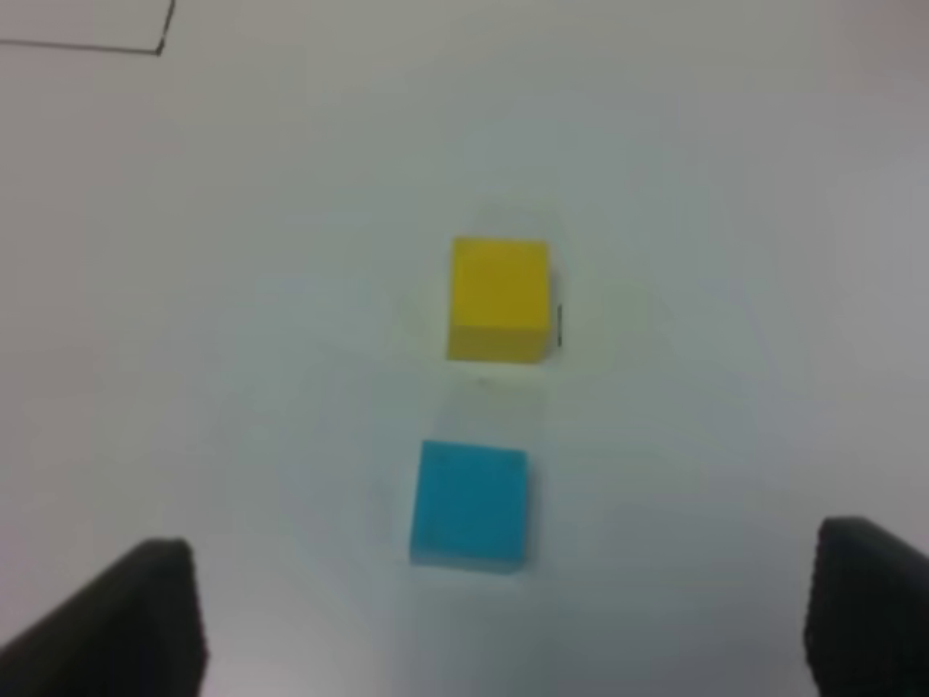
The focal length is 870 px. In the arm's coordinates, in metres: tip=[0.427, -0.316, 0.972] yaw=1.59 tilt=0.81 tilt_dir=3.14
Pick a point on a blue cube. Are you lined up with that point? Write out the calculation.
Blue cube: at (468, 503)
Spot straight below the gripper: (463, 682)
Offset right in the picture ≈ 0.002 m
Offset up in the picture ≈ 0.056 m
Picture right, in the arm's axes = (cos(yaw), sin(yaw)) = (cos(1.59), sin(1.59)) = (-0.019, 1.000)
Picture up, in the arm's axes = (-sin(yaw), cos(yaw)) = (-1.000, -0.019)
Move = offset right × picture right + offset up × picture up = 0.002 × (-0.019, 1.000) + 0.056 × (-1.000, -0.019) = (-0.056, 0.001) m
New position = tip + move = (0.427, -0.316) + (-0.056, 0.001) = (0.371, -0.315) m
Distance to move = √((-0.056)² + 0.001²) = 0.056 m
Lined up (within 0.02 m)? 0.056 ≥ 0.02, so no
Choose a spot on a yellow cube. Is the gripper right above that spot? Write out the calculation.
Yellow cube: at (501, 298)
Spot straight below the gripper: (463, 682)
Offset right in the picture ≈ 0.016 m
Offset up in the picture ≈ 0.135 m
Picture right, in the arm's axes = (cos(yaw), sin(yaw)) = (cos(1.59), sin(1.59)) = (-0.019, 1.000)
Picture up, in the arm's axes = (-sin(yaw), cos(yaw)) = (-1.000, -0.019)
Move = offset right × picture right + offset up × picture up = 0.016 × (-0.019, 1.000) + 0.135 × (-1.000, -0.019) = (-0.135, 0.013) m
New position = tip + move = (0.427, -0.316) + (-0.135, 0.013) = (0.292, -0.303) m
Distance to move = √((-0.135)² + 0.013²) = 0.136 m
Lined up (within 0.02 m)? 0.136 ≥ 0.02, so no
